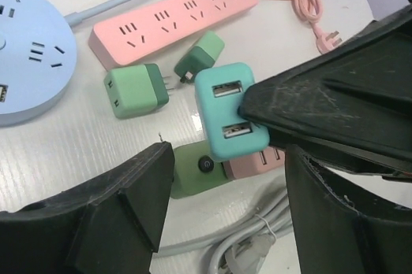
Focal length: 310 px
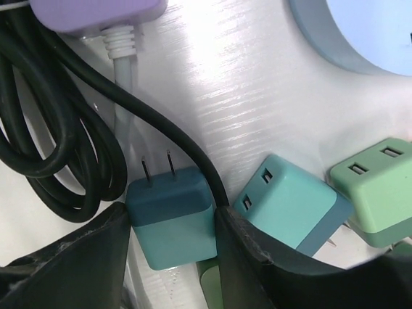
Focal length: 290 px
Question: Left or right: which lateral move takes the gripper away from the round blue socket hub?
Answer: left

